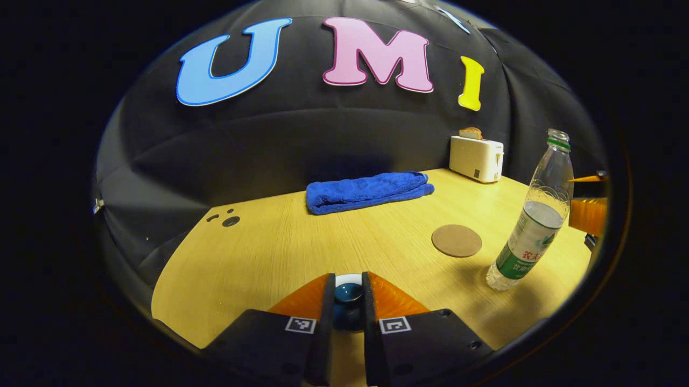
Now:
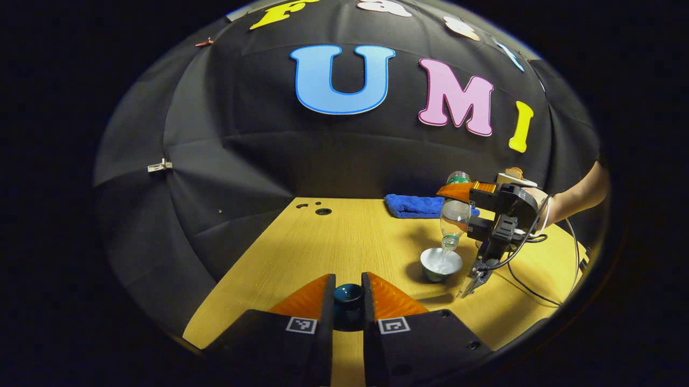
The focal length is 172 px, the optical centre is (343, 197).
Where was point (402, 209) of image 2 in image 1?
[321, 202]
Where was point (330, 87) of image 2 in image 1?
[209, 75]
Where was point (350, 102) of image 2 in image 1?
[231, 84]
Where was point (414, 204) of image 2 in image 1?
[340, 191]
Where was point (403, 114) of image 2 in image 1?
[302, 81]
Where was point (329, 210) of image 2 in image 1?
[238, 219]
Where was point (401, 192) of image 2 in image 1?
[326, 177]
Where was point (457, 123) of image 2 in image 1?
[382, 80]
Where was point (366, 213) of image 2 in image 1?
[280, 214]
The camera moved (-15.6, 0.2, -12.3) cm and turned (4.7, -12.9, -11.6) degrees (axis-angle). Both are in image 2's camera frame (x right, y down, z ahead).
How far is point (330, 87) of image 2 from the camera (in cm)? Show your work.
In image 1: (209, 75)
Lens distortion: too large to triangulate
Estimated depth ≈ 42.5 cm
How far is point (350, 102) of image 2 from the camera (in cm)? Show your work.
In image 1: (231, 84)
Lens distortion: too large to triangulate
Estimated depth ≈ 45.6 cm
